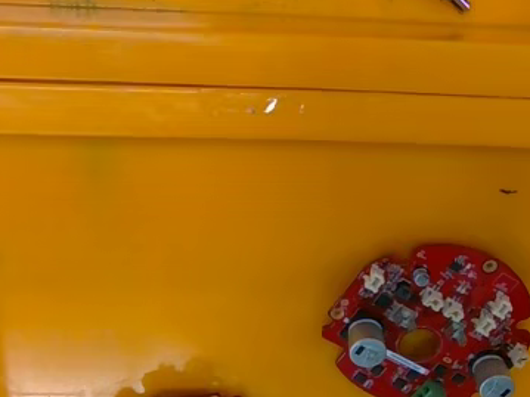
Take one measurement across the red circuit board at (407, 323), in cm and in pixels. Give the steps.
Real size ≈ 8.7 cm
Endpoints: (327, 323), (518, 323)
Size in the image = 518 − 327 = 191 px
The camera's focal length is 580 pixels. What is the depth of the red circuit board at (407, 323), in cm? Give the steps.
Distance from the camera = focal length × real size ÷ size in the image = 580 × 8.7 ÷ 191 = 26.4 cm
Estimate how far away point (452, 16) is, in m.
0.227
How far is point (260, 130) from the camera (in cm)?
17.3
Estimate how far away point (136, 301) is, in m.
0.261
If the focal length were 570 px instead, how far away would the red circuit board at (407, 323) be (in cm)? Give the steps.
Distance from the camera = focal length × real size ÷ size in the image = 570 × 8.7 ÷ 191 = 26.0 cm
